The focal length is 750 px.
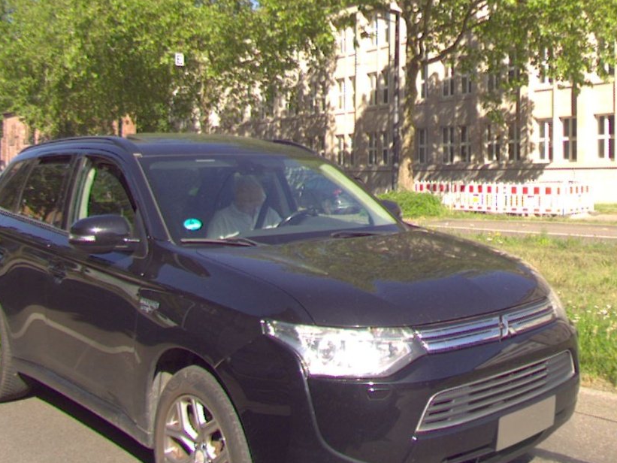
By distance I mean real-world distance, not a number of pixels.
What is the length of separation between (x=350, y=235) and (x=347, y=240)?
2.9 inches

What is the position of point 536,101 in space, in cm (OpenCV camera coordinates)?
(1065, -588, 3370)

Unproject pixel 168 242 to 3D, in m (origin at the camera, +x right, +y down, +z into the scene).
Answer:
(-0.94, 0.06, 5.37)

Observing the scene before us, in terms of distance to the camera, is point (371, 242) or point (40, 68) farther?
point (40, 68)

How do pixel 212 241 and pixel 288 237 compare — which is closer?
pixel 288 237

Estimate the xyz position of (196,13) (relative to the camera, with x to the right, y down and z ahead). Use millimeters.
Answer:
(-5780, -11136, 39390)

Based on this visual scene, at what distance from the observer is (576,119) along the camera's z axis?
3147cm

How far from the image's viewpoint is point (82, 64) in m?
39.2

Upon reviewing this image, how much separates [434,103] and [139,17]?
612 inches

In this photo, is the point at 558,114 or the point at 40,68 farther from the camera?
the point at 40,68

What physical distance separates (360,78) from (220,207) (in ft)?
132

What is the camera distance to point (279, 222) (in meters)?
4.69

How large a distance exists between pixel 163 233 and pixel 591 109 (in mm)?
29306

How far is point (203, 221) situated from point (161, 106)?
4278cm

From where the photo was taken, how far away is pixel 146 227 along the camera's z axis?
6.42 m

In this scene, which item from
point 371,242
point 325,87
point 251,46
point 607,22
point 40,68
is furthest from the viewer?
point 40,68

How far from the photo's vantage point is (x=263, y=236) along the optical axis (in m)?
4.44

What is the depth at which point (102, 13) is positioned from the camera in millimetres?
37185

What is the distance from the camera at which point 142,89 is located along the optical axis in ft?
151

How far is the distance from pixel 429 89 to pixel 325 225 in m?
35.9

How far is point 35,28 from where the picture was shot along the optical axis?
52.7 metres

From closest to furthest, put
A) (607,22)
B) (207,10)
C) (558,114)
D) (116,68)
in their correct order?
(607,22), (558,114), (207,10), (116,68)

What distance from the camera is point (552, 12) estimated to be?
19488 millimetres
